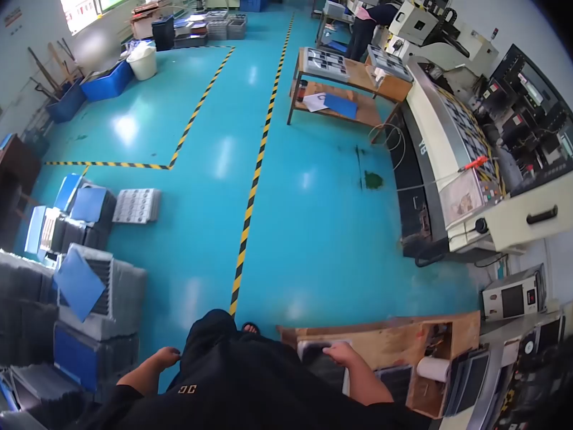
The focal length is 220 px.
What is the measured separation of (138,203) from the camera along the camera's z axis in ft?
4.065

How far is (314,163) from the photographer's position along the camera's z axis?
5.790ft

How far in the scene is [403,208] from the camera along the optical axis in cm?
155.0

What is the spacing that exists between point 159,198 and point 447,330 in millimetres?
1921

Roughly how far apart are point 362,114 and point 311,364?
1952mm

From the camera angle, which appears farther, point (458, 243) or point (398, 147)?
point (398, 147)

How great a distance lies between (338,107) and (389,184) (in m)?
0.795

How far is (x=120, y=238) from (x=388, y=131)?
2421 millimetres

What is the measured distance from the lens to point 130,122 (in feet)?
5.176

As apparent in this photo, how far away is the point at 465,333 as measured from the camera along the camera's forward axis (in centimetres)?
61.3

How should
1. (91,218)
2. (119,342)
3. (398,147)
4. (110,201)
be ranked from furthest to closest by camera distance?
(398,147) > (110,201) > (91,218) > (119,342)

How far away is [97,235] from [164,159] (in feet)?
2.585

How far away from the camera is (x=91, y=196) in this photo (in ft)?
3.334

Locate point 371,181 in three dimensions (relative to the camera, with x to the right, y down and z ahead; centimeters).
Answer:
(72.5, -28.3, 177.9)

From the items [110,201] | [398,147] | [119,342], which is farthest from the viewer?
[398,147]

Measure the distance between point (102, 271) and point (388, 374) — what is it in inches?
51.02

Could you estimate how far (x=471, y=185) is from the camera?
813 mm

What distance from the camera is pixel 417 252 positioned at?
124.1 cm

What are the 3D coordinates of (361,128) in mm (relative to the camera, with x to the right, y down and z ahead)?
(711, -814, 1890)

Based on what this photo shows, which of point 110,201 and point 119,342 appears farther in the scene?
point 110,201

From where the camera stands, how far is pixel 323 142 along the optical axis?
6.044ft

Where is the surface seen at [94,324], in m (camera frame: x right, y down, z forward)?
(-0.829, 0.484, 0.598)
